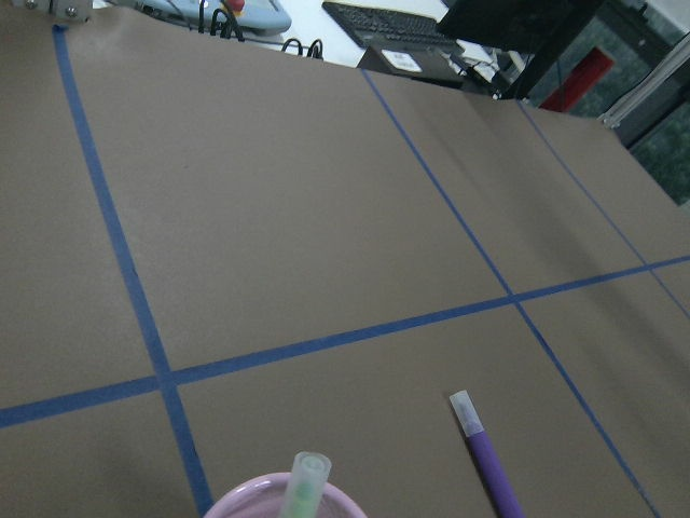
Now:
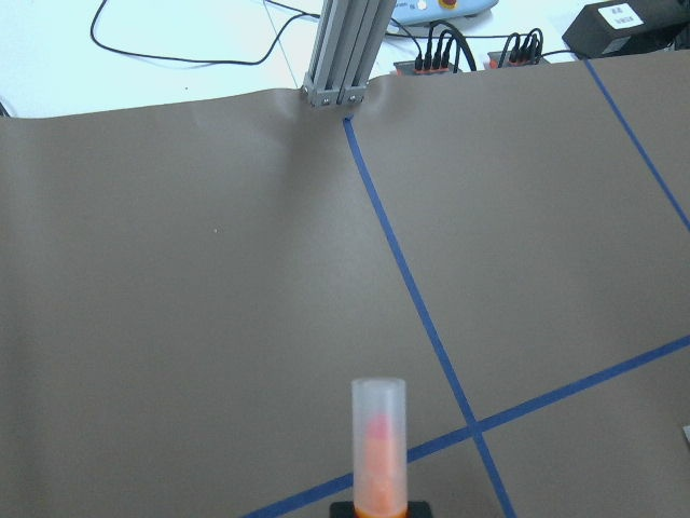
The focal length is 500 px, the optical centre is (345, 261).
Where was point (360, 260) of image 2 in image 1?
[32, 164]
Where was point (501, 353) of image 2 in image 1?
[224, 295]
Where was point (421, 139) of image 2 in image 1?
[160, 74]
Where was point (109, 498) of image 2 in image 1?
out of view
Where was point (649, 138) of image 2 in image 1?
[418, 138]
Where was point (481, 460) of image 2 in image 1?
[166, 422]
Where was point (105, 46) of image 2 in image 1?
out of view
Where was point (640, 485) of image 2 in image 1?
[395, 460]
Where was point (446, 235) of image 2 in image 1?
[173, 165]
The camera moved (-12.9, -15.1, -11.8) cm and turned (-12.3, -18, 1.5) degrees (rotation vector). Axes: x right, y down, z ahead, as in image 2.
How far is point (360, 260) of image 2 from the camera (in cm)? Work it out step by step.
In image 1: (32, 164)
Lens distortion: small
With the camera's turn undone = (32, 164) rotated by (12.3, 18, -1.5) degrees = (205, 73)
Parallax in y = 73 - 260 = -187 px
Pixels from centre = 73 - 261 = -188 px
Depth = (focal length * move down - pixels from centre * move ahead) / parallax = (500 * (-15.1) - (-188) * (-11.8)) / (-187) = (-7550 - 2218.4) / (-187) = -9768.4 / (-187) = 52.2 cm
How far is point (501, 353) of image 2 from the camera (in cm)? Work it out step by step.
In image 1: (224, 295)
Lens distortion: small
With the camera's turn undone = (224, 295) rotated by (12.3, 18, -1.5) degrees = (383, 188)
Parallax in y = 188 - 353 = -165 px
Pixels from centre = 188 - 261 = -73 px
Depth = (focal length * move down - pixels from centre * move ahead) / parallax = (500 * (-15.1) - (-73) * (-11.8)) / (-165) = (-7550 - 861.4) / (-165) = -8411.4 / (-165) = 51.0 cm
